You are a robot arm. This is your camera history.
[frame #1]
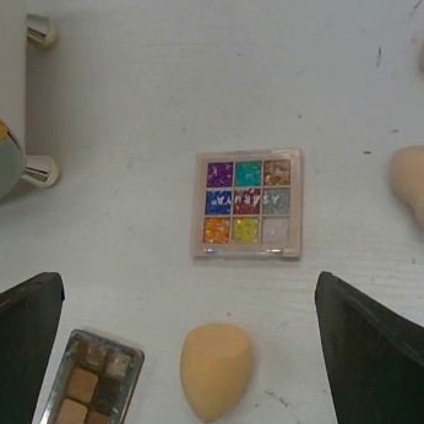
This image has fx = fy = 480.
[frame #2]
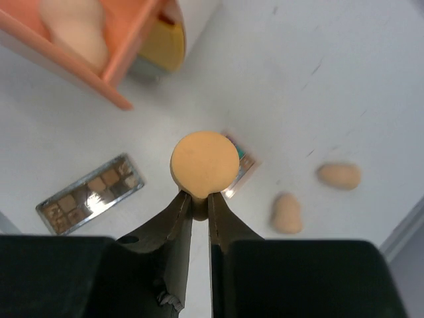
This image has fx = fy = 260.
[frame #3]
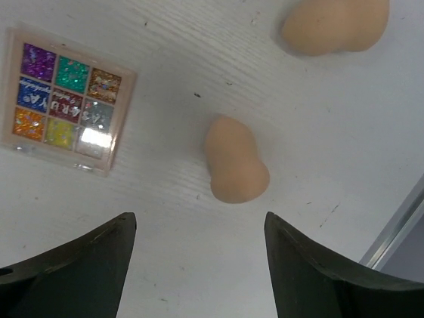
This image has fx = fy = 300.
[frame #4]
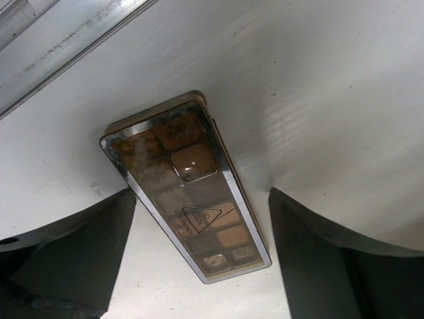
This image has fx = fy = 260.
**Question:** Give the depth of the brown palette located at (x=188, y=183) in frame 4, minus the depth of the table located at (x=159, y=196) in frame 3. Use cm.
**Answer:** -8.1 cm

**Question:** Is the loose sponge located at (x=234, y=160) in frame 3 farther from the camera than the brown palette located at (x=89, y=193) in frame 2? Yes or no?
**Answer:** No

